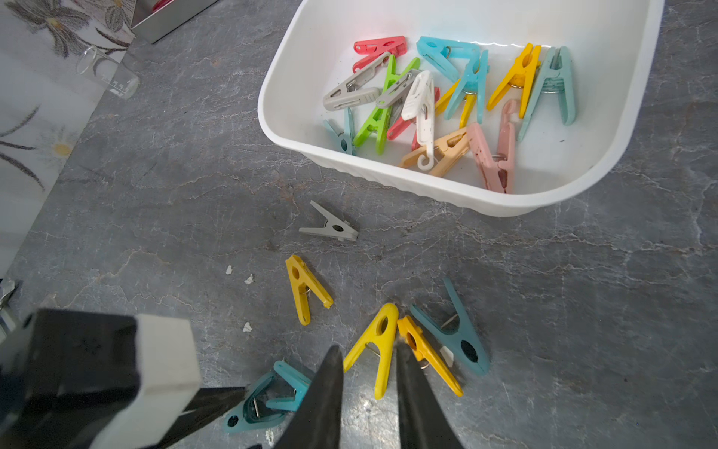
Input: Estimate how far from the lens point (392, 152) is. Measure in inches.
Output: About 9.0 inches
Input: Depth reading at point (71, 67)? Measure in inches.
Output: About 18.4 inches
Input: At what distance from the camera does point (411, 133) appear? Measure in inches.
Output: About 9.0 inches
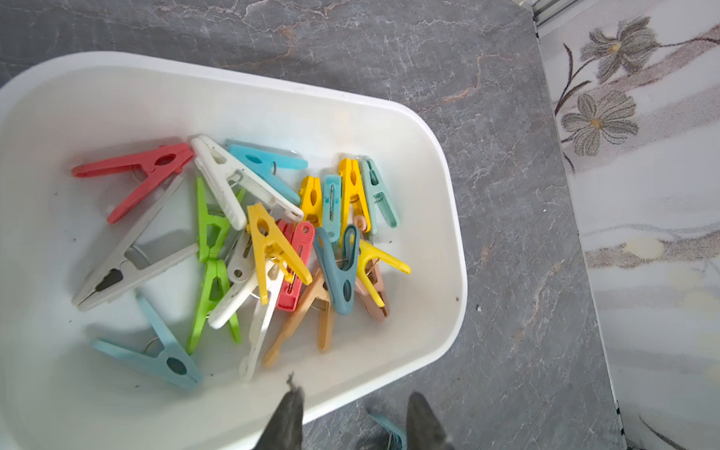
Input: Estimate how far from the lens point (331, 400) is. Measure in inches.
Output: About 6.4 inches
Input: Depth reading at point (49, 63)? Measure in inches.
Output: About 4.5 inches
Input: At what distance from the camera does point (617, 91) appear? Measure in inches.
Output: About 20.9 inches
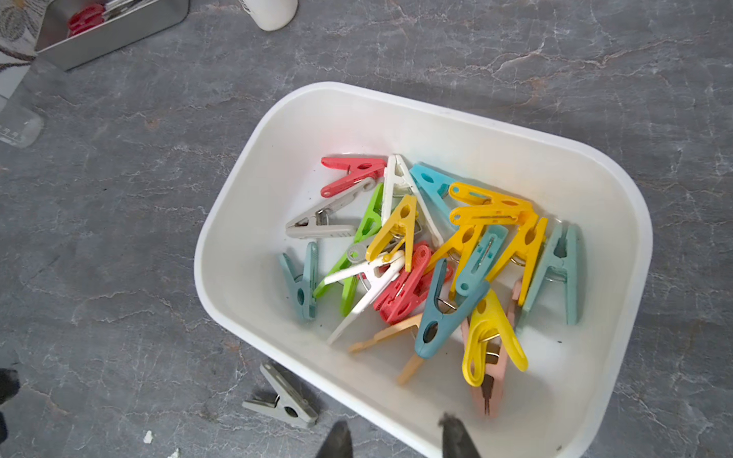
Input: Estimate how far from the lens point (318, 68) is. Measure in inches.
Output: About 13.6 inches
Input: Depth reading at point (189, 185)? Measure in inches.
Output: About 13.9 inches
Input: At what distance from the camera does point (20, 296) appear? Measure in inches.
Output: About 15.0 inches
